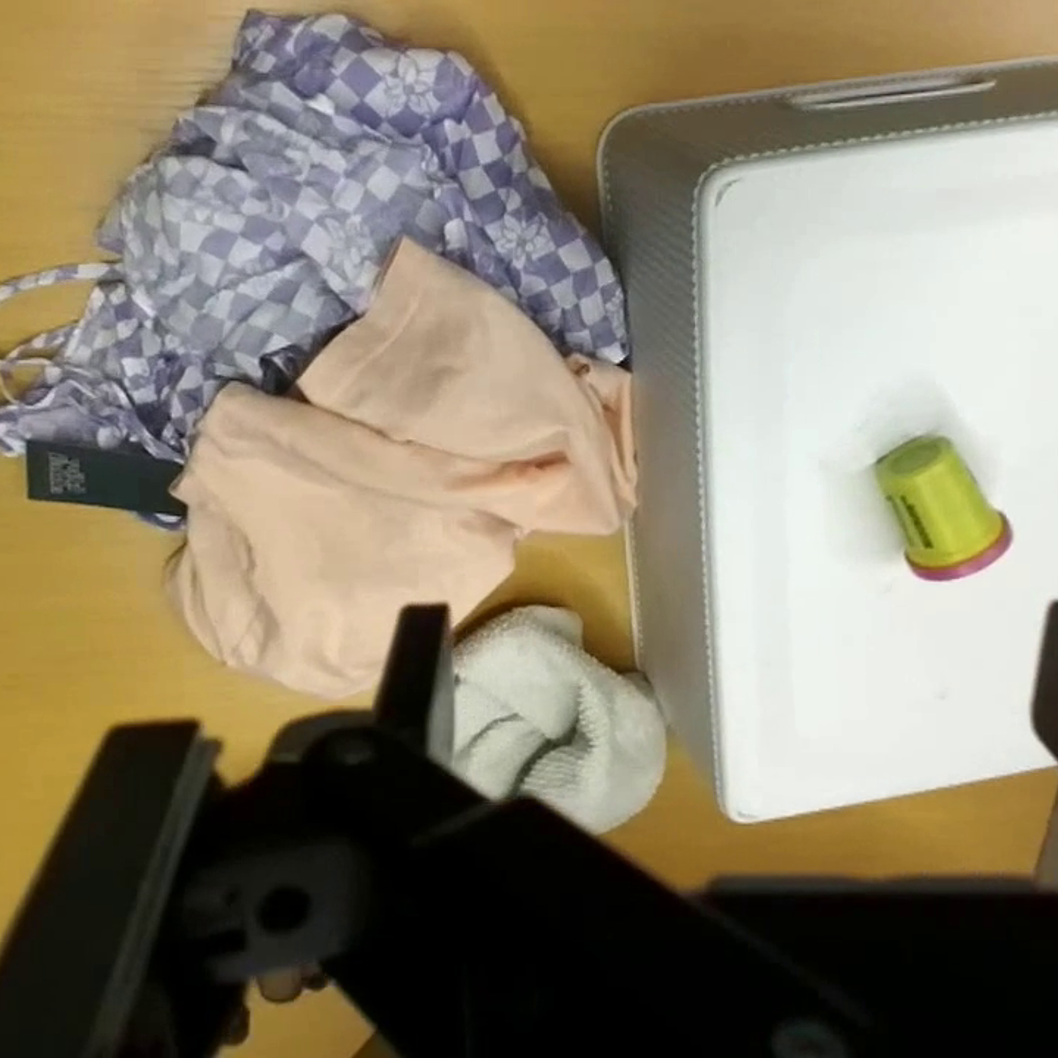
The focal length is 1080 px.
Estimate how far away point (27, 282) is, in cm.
56.8
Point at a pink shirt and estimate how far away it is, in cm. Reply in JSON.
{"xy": [385, 487], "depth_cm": 55.4}
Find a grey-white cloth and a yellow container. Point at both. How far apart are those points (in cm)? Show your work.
Grey-white cloth: at (562, 722), depth ≈ 68.0 cm
Yellow container: at (941, 507), depth ≈ 48.5 cm
Gap across the image ≈ 21.5 cm
Depth gap = 68.0 - 48.5 = 19.5 cm
Straight-line distance = sqrt(gap across the image^2 + depth gap^2) = sqrt(21.5^2 + 19.5^2) = 29.0 cm
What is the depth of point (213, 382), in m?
0.556
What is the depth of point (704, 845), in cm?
80.1
